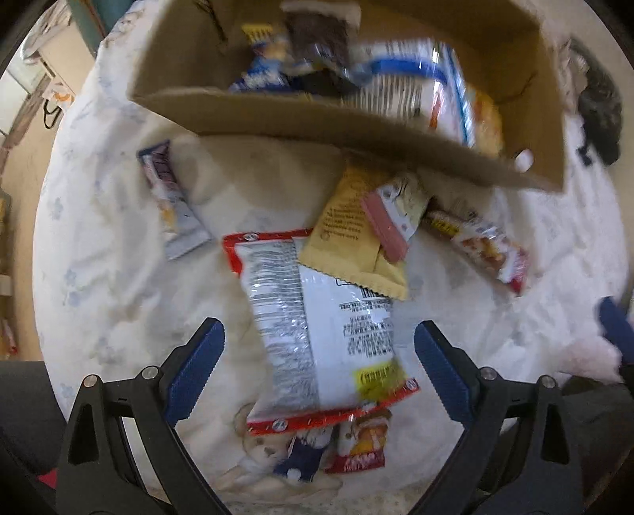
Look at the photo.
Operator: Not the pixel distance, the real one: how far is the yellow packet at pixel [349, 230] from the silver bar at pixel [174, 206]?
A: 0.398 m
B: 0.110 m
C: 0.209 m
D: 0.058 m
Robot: B: 0.110 m
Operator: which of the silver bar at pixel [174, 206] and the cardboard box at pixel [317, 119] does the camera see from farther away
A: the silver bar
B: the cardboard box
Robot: A: the silver bar
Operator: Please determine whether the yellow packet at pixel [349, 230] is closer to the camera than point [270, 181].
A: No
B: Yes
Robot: B: Yes
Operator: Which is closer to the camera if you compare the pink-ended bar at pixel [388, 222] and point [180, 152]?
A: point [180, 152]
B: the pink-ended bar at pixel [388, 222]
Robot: B: the pink-ended bar at pixel [388, 222]
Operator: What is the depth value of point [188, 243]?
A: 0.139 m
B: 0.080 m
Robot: A: 0.139 m
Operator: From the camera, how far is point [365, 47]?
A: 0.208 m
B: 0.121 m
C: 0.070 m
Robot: B: 0.121 m
